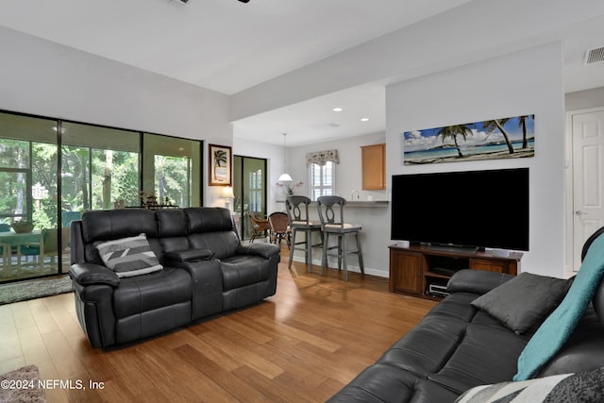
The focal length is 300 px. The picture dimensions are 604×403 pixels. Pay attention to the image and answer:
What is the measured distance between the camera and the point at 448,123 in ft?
11.4

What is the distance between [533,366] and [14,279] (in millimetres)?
5466

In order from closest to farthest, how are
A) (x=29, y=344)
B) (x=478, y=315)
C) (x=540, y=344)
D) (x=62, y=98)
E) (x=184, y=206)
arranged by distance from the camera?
(x=540, y=344), (x=478, y=315), (x=29, y=344), (x=62, y=98), (x=184, y=206)

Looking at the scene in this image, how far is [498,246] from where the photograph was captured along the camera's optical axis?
3123mm

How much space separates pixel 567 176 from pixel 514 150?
223 cm

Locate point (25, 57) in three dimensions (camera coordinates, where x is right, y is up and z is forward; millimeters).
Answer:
(-3502, 1826, 3820)

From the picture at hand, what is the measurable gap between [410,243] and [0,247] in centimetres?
523

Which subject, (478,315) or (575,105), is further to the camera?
(575,105)

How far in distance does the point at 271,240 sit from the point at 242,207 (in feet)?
4.38

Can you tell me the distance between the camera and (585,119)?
14.1 feet

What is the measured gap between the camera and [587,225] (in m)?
4.27

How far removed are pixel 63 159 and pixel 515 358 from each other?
5451 mm

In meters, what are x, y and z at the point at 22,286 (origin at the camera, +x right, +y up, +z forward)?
(-3.53, -1.07, 3.81)

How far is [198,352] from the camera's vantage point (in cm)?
225

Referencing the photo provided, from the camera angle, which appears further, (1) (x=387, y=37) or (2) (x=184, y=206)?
(2) (x=184, y=206)

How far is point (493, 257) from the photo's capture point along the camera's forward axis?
3.01 meters

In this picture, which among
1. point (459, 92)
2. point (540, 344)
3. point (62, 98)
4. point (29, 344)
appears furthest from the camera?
point (62, 98)

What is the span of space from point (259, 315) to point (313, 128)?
15.2ft

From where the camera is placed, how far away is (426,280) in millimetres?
3482

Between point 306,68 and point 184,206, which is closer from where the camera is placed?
point 306,68

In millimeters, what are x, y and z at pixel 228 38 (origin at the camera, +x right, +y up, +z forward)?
(-934, 2085, 3859)

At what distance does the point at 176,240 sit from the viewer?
10.8 feet

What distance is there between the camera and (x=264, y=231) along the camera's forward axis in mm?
8062
